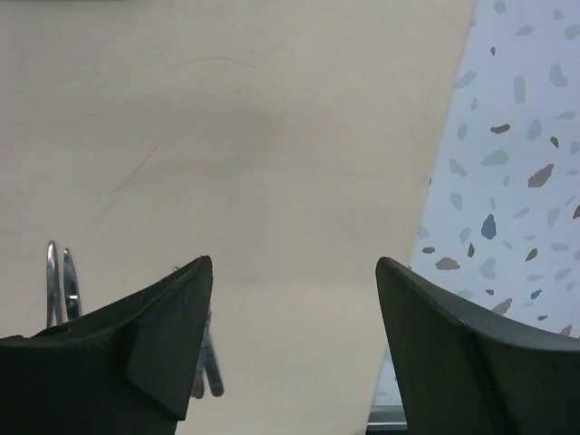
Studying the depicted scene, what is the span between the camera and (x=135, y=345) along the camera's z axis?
0.079 meters

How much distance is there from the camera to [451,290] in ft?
0.992

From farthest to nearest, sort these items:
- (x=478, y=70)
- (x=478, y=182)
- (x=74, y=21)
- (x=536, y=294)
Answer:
(x=536, y=294), (x=478, y=182), (x=478, y=70), (x=74, y=21)

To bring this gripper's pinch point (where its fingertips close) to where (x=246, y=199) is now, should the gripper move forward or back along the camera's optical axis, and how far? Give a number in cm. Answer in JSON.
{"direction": "forward", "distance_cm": 11.3}

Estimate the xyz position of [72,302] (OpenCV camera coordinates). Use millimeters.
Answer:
(-180, 64, 283)

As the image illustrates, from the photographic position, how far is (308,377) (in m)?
0.324

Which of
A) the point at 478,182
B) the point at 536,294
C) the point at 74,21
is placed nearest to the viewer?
the point at 74,21

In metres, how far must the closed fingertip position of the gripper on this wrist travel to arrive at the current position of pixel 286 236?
0.125

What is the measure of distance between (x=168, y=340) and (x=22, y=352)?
0.054 meters

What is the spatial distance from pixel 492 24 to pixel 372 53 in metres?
0.081

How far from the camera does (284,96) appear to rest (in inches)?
9.39

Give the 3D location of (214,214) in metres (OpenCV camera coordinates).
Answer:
(-0.062, -0.007, 0.265)

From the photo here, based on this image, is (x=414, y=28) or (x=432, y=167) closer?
(x=414, y=28)

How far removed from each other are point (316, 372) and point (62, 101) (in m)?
0.290

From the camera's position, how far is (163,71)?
9.01 inches

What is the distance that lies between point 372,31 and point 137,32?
14.8 cm

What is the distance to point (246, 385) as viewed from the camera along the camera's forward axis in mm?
324

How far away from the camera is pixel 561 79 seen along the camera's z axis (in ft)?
0.804

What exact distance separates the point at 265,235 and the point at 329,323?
0.098 m

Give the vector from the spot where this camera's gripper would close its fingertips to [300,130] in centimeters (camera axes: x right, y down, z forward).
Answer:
(0.4, -8.2, 9.8)

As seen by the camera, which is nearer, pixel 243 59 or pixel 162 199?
pixel 243 59

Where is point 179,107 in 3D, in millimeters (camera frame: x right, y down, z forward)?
(-78, -77, 237)

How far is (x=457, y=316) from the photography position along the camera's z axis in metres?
0.084

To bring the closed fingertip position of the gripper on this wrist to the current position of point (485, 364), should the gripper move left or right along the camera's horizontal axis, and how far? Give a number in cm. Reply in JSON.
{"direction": "right", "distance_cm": 3.6}

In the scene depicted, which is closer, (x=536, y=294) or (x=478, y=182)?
(x=478, y=182)

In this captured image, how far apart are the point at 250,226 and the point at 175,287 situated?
164 millimetres

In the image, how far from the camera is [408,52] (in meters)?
0.233
